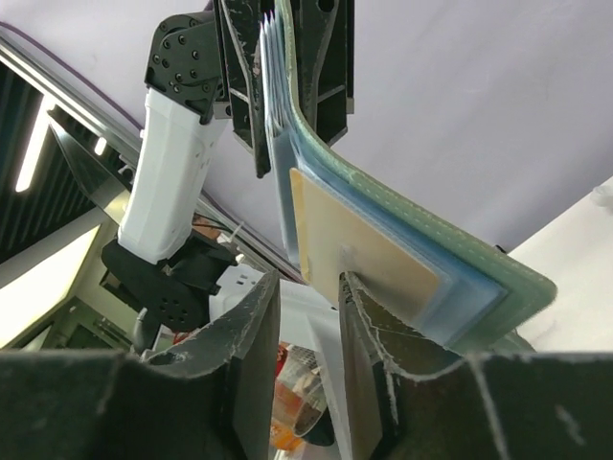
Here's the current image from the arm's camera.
Operator: What's the depth to the surface at column 12, row 218? Answer in a sentence.
Robot: The surface at column 12, row 218 appears at a camera distance of 356.4 cm.
Operator: Depth reading at the surface at column 489, row 43? Answer in a sentence.
Robot: Measured from the camera, the surface at column 489, row 43 is 54.2 cm away.
Operator: The surface at column 17, row 337 is how far from the camera? Answer in a sentence.
Robot: From where the picture was taken, the surface at column 17, row 337 is about 444.0 cm away.
Operator: Estimate the distance from the camera to the surface at column 533, row 298. Answer in a sentence.
Robot: In this image, the depth of the surface at column 533, row 298 is roughly 9.7 cm.
Operator: What is the Euclidean distance between the surface at column 17, row 337 and the surface at column 295, row 166? Answer in a sentence.
Robot: The real-world distance between the surface at column 17, row 337 and the surface at column 295, row 166 is approximately 542.6 cm.
Operator: Which is nearest the camera out of the surface at column 504, row 96 and the surface at column 295, row 166? Answer in a sentence.
Robot: Checking the surface at column 504, row 96 against the surface at column 295, row 166, the one with less depth is the surface at column 295, row 166.
